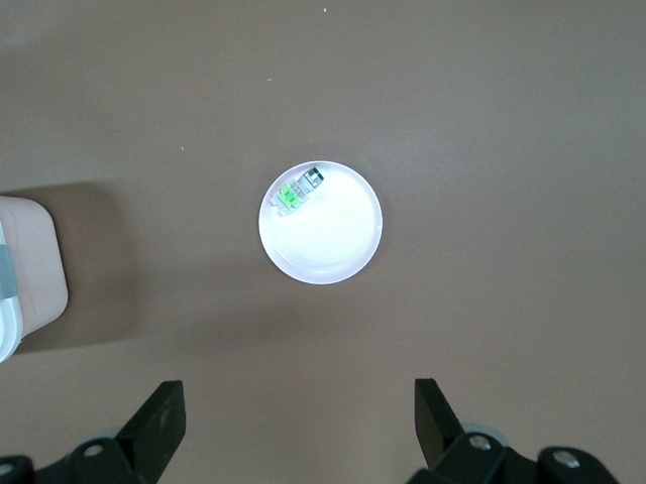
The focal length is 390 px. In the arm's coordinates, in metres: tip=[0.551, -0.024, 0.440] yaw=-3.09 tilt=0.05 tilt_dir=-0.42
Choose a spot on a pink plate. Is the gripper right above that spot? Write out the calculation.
Pink plate: pixel (338, 247)
Where the gripper would land: (327, 255)
Gap right in the picture ≈ 0.018 m
Gap up in the picture ≈ 0.012 m
Picture right, in the arm's axes = (cos(yaw), sin(yaw)) = (cos(-3.09), sin(-3.09)) = (-0.999, -0.052)
Picture up, in the arm's axes = (-sin(yaw), cos(yaw)) = (0.052, -0.999)
Move = gap right * picture right + gap up * picture up = 0.018 * (-0.999, -0.052) + 0.012 * (0.052, -0.999) = (-0.017, -0.013) m
Goal = tip + move = (0.551, -0.024) + (-0.017, -0.013) = (0.534, -0.037) m
Length of the move = sqrt((-0.017)^2 + (-0.013)^2) = 0.021 m
Lined up (within 0.02 m)? 0.021 >= 0.02, so no
